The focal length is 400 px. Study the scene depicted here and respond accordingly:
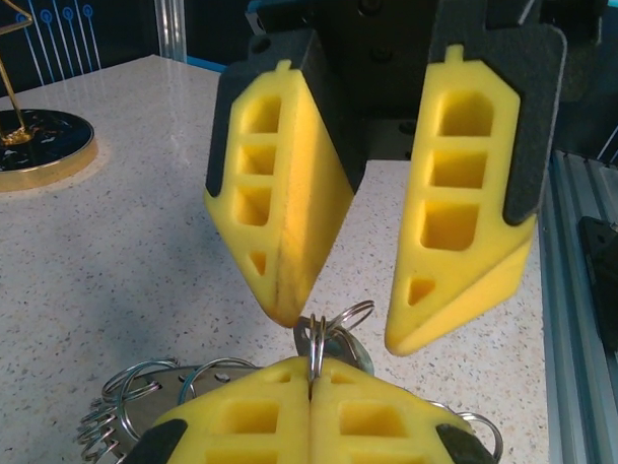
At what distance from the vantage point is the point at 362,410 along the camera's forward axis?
7.1cm

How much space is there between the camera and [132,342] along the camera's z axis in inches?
10.47

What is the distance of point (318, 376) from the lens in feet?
0.262

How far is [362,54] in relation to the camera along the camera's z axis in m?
0.114

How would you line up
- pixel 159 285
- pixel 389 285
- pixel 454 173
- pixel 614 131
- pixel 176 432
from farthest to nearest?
pixel 614 131 > pixel 389 285 > pixel 159 285 > pixel 454 173 > pixel 176 432

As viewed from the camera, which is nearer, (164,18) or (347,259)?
(347,259)

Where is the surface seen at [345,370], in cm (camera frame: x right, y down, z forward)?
(0.8, 2.9, 8.3)

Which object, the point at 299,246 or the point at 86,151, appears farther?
the point at 86,151

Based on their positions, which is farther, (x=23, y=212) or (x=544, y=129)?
(x=23, y=212)

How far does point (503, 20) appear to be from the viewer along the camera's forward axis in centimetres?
8.0

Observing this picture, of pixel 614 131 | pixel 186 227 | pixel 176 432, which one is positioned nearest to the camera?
pixel 176 432

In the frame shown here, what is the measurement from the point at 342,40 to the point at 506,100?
2.10 inches

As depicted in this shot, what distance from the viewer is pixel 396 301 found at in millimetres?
83

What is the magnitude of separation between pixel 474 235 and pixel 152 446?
0.226ft

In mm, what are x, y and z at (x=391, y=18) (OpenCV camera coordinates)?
(21, -55, 103)

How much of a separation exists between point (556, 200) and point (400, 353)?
0.510 meters

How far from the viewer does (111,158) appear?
44.7 centimetres

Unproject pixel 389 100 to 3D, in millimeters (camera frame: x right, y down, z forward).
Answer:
(26, -43, 128)

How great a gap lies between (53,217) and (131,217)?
0.222ft

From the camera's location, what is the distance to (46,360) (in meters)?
0.248

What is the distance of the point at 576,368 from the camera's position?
29.7 centimetres

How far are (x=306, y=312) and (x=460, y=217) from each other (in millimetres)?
235

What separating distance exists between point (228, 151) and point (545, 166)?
7.3 cm
